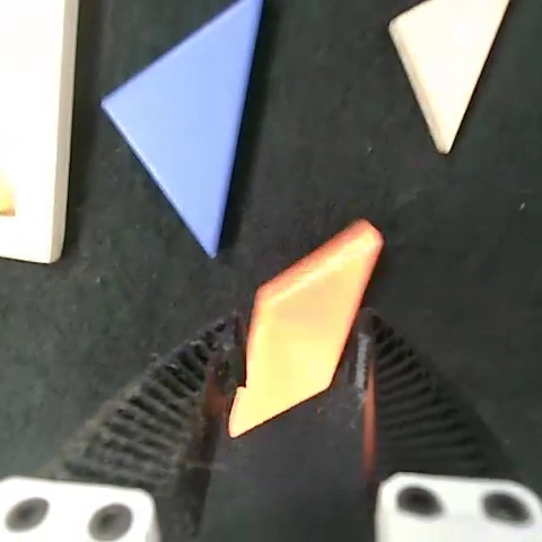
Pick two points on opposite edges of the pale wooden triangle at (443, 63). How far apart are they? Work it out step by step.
Actual size ≈ 2.2 cm
Opposite edges: (395, 44), (478, 77)
Size in pixels = √((478 − 395)² + (77 − 44)²) = 89 px
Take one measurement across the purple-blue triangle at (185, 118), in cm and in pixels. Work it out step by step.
Actual size ≈ 3.3 cm
Opposite edges: (103, 104), (238, 128)
Size in pixels = √((238 − 103)² + (128 − 104)²) = 137 px
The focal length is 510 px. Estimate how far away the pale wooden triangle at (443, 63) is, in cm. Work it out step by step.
Depth = focal length × actual size / size in pixels = 510 × 2.2 / 89 = 12.6 cm
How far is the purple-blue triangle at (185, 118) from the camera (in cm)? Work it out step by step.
Depth = focal length × actual size / size in pixels = 510 × 3.3 / 137 = 12.3 cm
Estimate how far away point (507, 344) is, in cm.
15.8
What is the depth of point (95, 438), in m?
0.09
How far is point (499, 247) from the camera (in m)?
0.15
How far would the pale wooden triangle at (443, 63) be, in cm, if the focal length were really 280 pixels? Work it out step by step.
Depth = focal length × actual size / size in pixels = 280 × 2.2 / 89 = 6.9 cm
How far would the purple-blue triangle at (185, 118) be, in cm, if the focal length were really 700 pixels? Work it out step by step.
Depth = focal length × actual size / size in pixels = 700 × 3.3 / 137 = 16.9 cm
